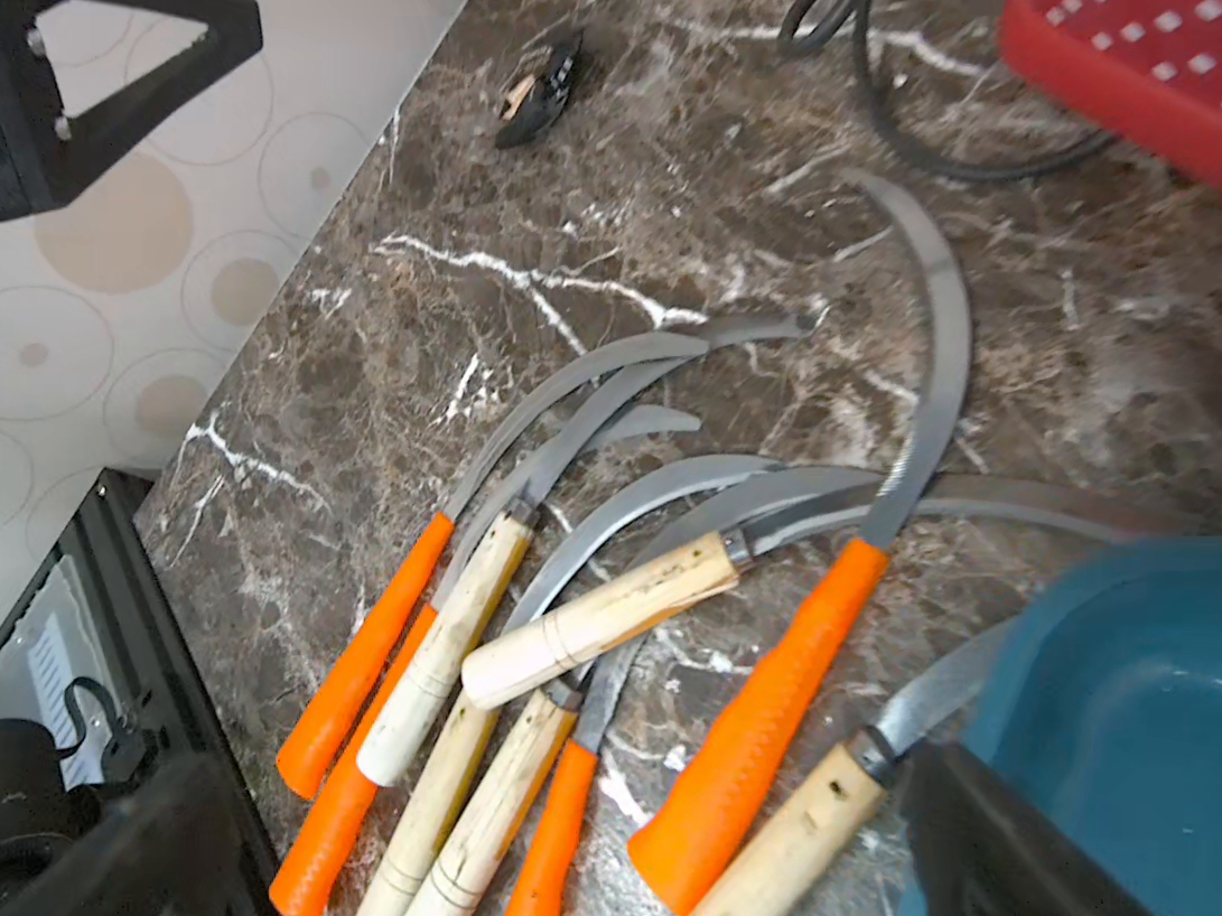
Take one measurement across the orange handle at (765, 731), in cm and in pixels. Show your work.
Real span ≈ 14.5 cm
Edge pixels: (652, 889), (889, 561)
Apparent span = √((889 − 652)² + (889 − 561)²) = 405 px
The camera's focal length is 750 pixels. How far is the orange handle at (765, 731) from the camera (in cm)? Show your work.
Distance = focal length × real span ÷ apparent span = 750 × 14.5 ÷ 405 = 26.9 cm
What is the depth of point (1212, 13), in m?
0.222
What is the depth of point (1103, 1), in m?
0.257
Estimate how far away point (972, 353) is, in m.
0.302
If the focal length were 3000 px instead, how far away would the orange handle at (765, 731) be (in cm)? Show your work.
Distance = focal length × real span ÷ apparent span = 3000 × 14.5 ÷ 405 = 107.4 cm
